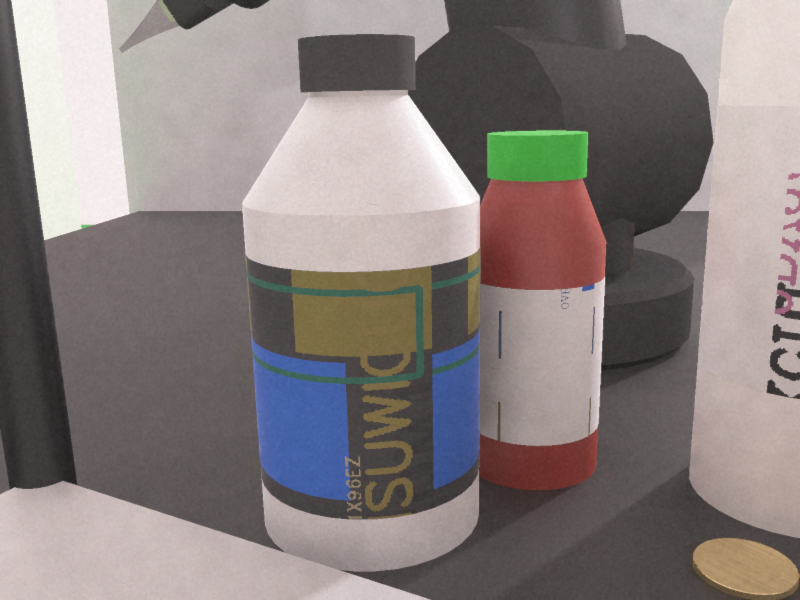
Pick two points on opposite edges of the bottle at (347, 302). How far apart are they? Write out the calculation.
Real size ~ 6.0 cm
Endpoints: (249, 302), (479, 302)
Apparent size = 479 - 249 = 230 px
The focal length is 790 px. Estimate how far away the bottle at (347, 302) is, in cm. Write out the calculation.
Depth = focal length * real size / apparent size = 790 * 6.0 / 230 = 20.6 cm
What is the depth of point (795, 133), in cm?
19.4
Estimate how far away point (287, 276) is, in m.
0.190
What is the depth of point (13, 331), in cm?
21.7
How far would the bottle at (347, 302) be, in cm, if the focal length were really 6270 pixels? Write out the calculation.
Depth = focal length * real size / apparent size = 6270 * 6.0 / 230 = 163.6 cm
